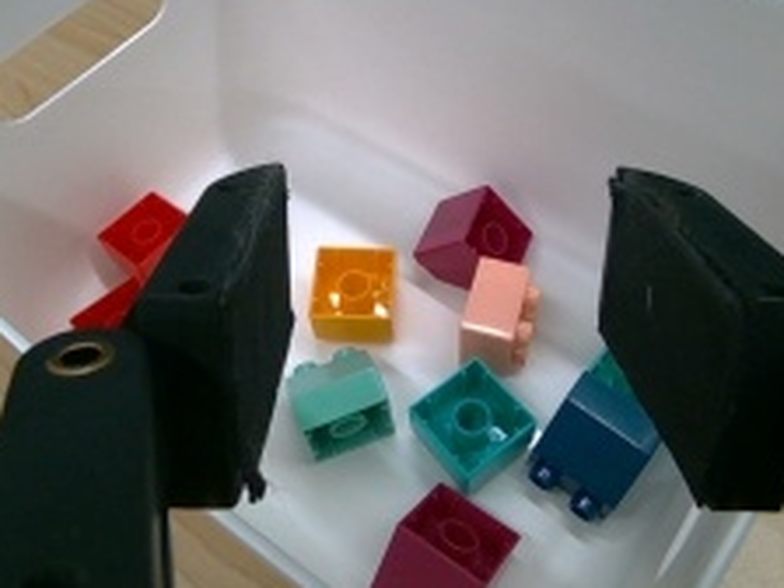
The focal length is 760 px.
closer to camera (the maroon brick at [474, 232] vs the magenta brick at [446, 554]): magenta brick
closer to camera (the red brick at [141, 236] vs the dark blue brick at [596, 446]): dark blue brick
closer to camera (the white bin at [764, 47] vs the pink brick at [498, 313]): white bin
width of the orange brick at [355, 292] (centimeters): 3.2
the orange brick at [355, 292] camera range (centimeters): 30.2
